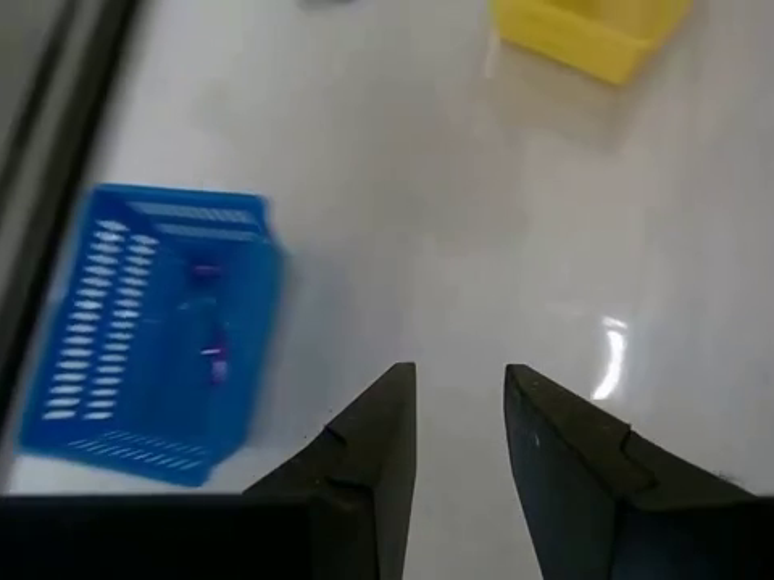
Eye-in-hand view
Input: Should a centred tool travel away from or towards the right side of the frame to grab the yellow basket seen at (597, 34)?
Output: Towards.
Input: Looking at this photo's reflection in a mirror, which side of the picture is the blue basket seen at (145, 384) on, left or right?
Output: Right.
